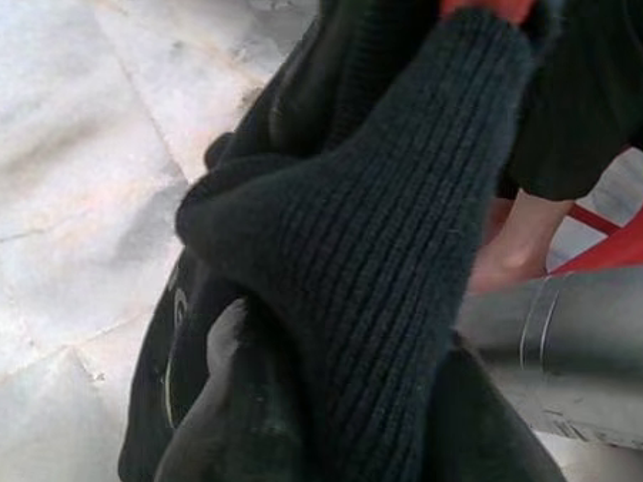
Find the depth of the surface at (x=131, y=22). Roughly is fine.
1076 mm
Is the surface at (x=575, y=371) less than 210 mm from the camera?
No
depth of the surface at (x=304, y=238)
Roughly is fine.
63 mm
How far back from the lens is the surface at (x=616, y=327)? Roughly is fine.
321 mm
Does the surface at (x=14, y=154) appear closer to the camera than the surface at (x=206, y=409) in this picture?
No
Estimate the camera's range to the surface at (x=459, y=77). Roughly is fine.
62 mm
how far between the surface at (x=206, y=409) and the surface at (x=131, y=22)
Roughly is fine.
1152 mm
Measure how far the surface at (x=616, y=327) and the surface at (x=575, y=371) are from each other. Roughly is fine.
35 mm
